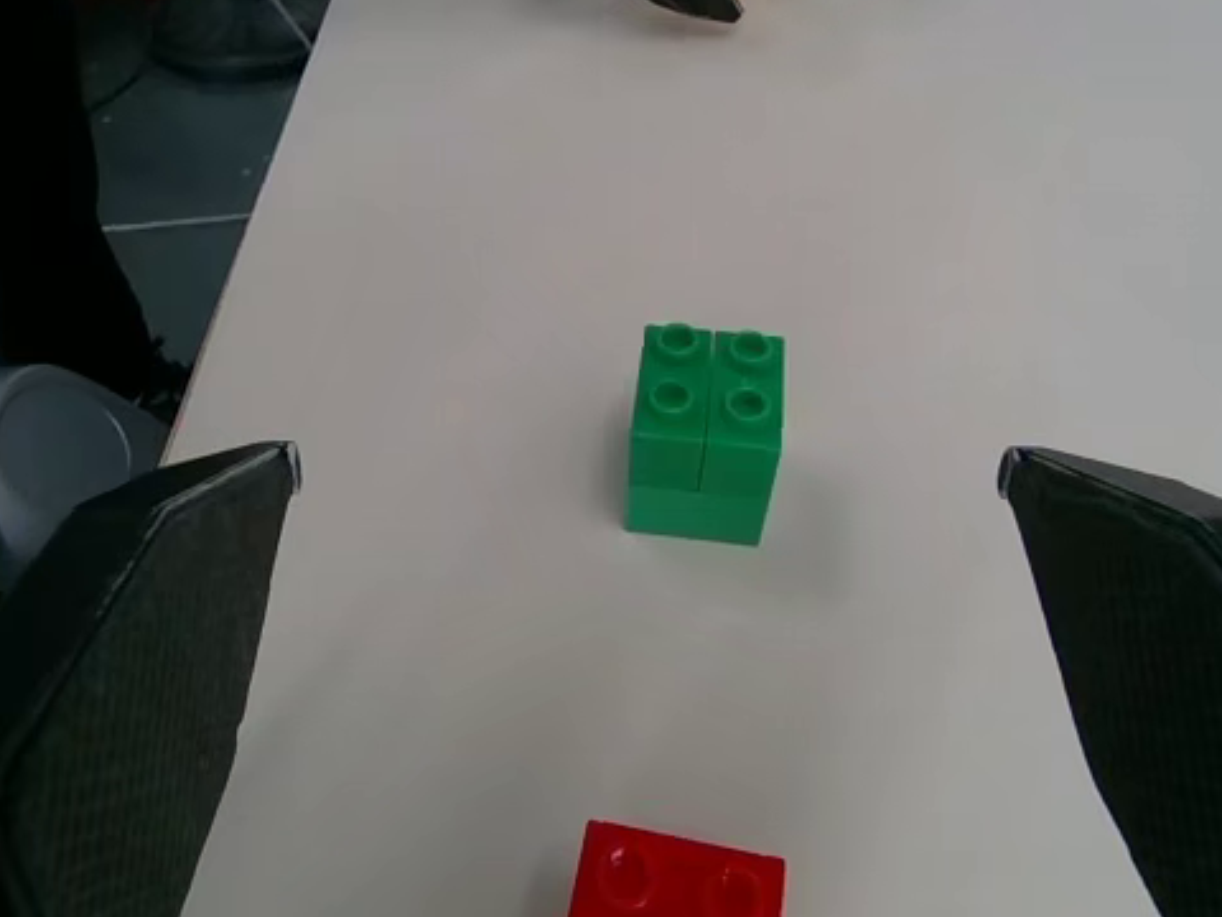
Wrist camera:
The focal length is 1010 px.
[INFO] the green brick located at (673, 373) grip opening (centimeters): 1.5
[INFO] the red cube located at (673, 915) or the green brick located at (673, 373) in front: red cube
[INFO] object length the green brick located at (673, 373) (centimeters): 3.4
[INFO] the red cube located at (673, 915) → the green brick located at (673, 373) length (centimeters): 10.0
